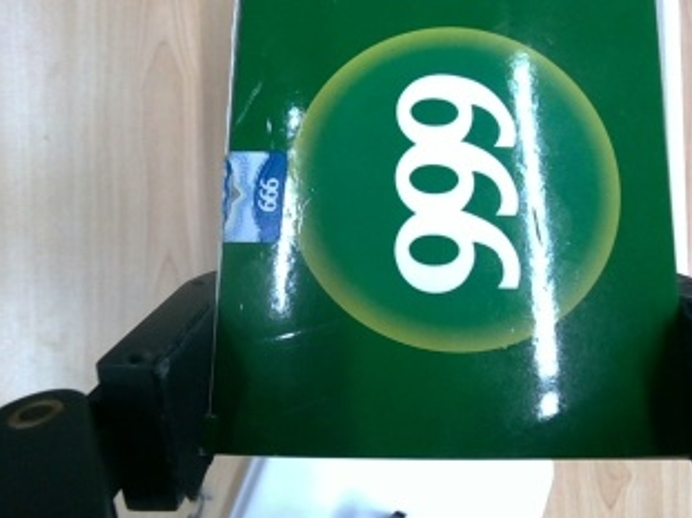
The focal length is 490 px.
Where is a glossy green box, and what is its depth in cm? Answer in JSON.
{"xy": [448, 283], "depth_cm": 8.1}
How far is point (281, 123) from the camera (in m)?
0.085
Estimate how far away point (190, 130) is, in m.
0.286
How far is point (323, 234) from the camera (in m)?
0.082
